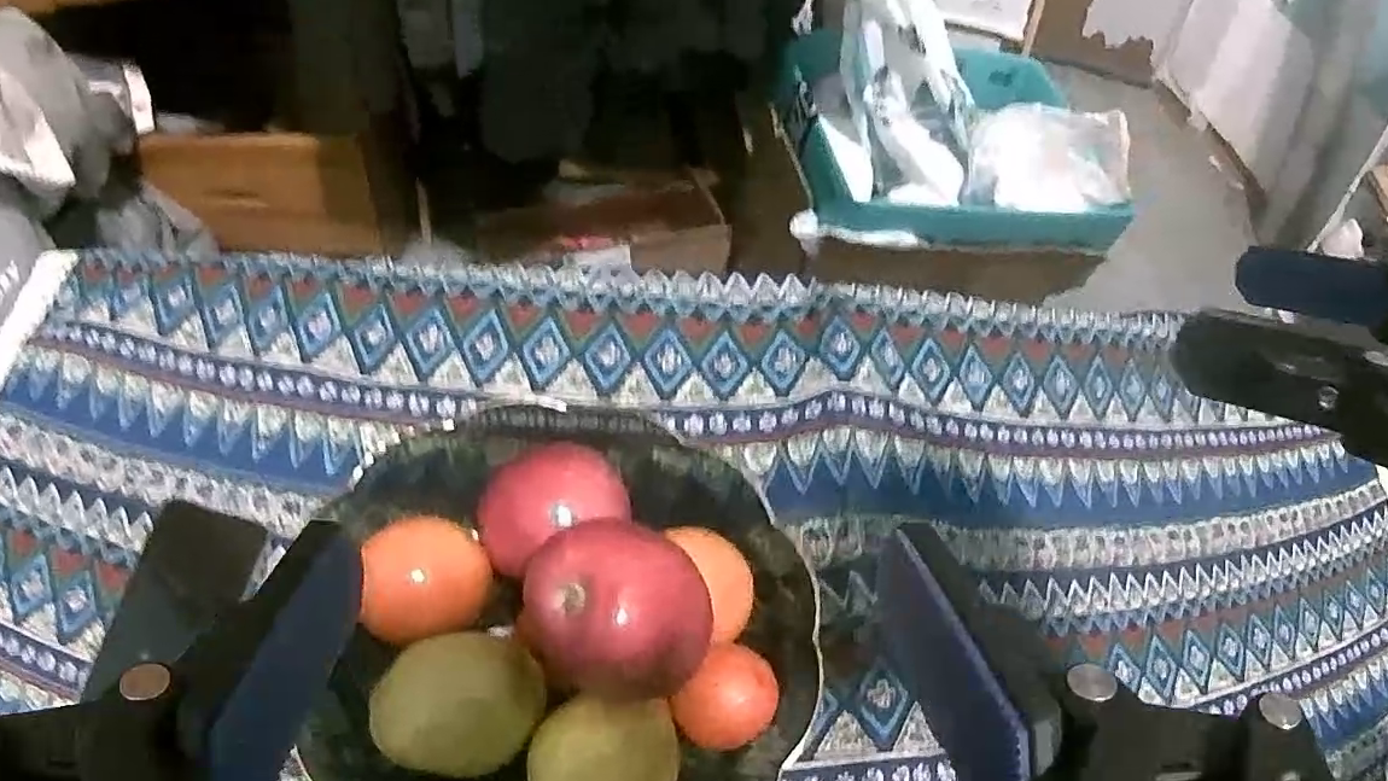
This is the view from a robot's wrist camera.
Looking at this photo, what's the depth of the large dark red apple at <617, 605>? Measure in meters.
0.250 meters.
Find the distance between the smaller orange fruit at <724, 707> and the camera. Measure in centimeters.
It's roughly 27.8 centimeters from the lens.
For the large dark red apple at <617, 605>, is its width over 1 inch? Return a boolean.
True
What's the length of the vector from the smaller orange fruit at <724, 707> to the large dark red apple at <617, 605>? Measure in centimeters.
approx 8.0 centimeters
